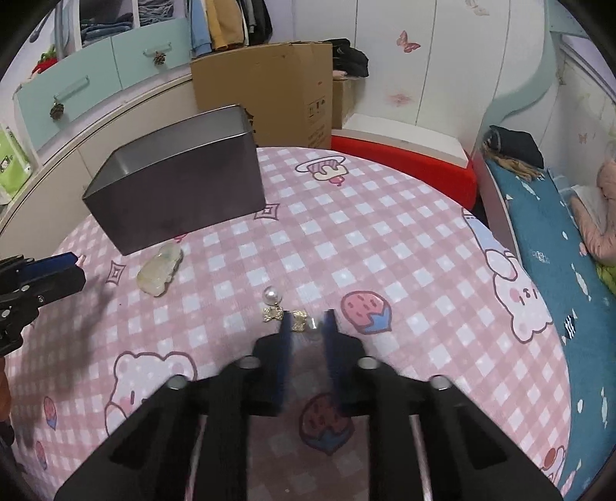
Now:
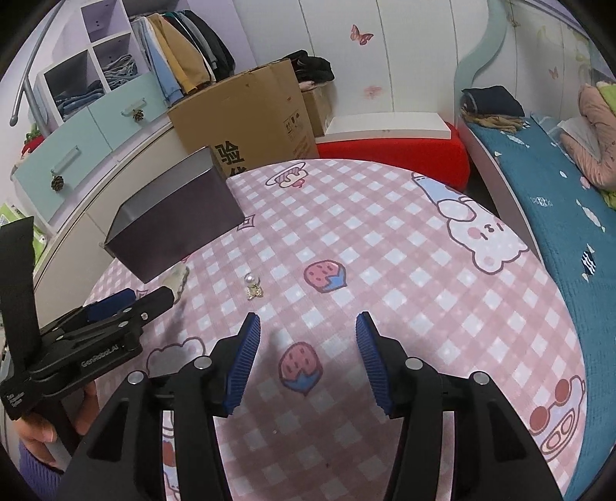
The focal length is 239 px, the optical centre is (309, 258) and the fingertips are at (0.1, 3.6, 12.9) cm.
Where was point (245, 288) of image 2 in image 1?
[261, 304]
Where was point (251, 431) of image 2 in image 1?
[257, 487]
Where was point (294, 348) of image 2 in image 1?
[321, 399]
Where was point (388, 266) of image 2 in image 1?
[437, 315]
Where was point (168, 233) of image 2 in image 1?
[167, 200]
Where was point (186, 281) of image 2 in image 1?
[177, 270]
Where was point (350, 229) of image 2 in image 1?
[398, 257]
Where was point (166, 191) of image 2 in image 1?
[180, 147]
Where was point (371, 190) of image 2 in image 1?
[421, 216]
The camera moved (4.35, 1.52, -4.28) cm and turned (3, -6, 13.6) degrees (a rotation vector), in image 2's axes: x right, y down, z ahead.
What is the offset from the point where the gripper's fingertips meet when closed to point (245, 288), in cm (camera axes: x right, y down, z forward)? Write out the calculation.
Match in image 1: (261, 304)
Lens distortion: small
With the camera's turn undone = (261, 304) rotated by (-3, 6, -13.6) degrees = (299, 323)
Shift in x = 299 − 245 = 54 px
Pixels from centre = 299 − 309 = -10 px
Depth = (focal length × move right − pixels from centre × move ahead) / shift = (239 × 4.35 − (-10) × (-4.28)) / 54 = (1039.65 − 42.8) / 54 = 996.85 / 54 = 18.5 cm
Right of the camera ≈ -5.1 cm
Down from the camera ≈ 2.4 cm
From the fingertips = (right, down, depth) − fingertips = (-5.1, 2.4, 18.5) − (0.1, 3.6, 12.9) = (-5.2, -1.2, 5.6) cm
Is that point where the fingertips would close? no
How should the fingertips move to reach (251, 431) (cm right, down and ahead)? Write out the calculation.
Match in image 1: (257, 487)
Lens distortion: too large to triangulate
Depth by eye ≈ 11.2 cm
Right of the camera ≈ -3.4 cm
Down from the camera ≈ 10.4 cm
From the fingertips = (right, down, depth) − fingertips = (-3.4, 10.4, 11.2) − (0.1, 3.6, 12.9) = (-3.5, 6.8, -1.7) cm
Is that point where the fingertips would close? no
